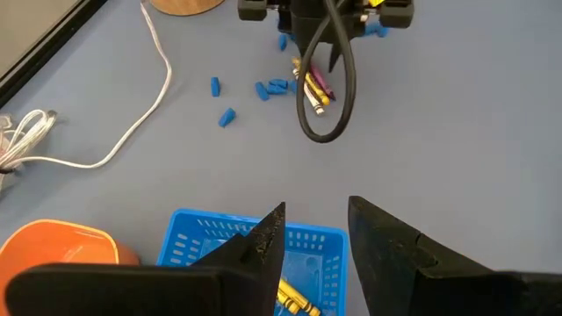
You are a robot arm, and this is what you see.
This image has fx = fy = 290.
the blue basket at pixel (303, 265) camera range: 0.274 metres
the surface at (265, 127) distance from viewpoint: 0.347 metres
distance from camera to the surface at (297, 133): 0.342 metres
